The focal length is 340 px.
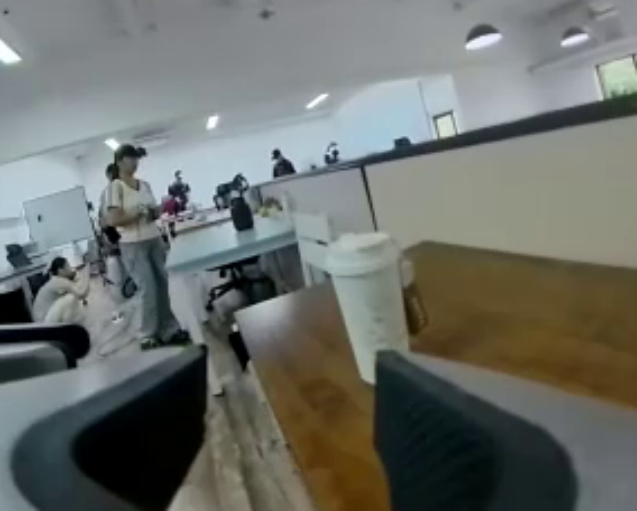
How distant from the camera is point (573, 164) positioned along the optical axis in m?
0.538

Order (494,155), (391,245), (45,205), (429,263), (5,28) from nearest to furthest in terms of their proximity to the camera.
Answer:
(391,245)
(494,155)
(429,263)
(5,28)
(45,205)

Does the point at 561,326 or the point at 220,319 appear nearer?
the point at 561,326

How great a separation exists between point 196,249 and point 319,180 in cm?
78.2

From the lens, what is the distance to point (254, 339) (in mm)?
664

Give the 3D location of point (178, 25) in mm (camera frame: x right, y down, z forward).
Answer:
(-1827, -2952, 3505)

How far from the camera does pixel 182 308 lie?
161.0 centimetres

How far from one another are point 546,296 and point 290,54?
14.844ft

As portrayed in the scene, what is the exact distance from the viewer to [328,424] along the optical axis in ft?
1.310

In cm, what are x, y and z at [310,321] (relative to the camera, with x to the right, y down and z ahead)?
(-1.5, 13.4, 69.2)

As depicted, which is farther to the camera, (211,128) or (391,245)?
(211,128)

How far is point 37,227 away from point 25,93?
2498 millimetres

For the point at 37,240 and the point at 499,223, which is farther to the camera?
the point at 37,240

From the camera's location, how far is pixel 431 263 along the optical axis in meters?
0.830

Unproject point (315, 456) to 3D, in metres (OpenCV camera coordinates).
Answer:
(-0.001, 0.218, 0.354)

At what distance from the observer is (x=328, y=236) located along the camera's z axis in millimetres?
1274

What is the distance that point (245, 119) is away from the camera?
4946 mm

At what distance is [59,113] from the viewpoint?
3.280m

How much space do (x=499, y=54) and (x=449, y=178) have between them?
5953mm

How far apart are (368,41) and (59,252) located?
20.285ft

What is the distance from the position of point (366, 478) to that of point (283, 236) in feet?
4.715

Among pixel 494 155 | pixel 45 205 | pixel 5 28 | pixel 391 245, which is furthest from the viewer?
pixel 45 205

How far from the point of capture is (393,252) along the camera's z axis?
0.384 metres
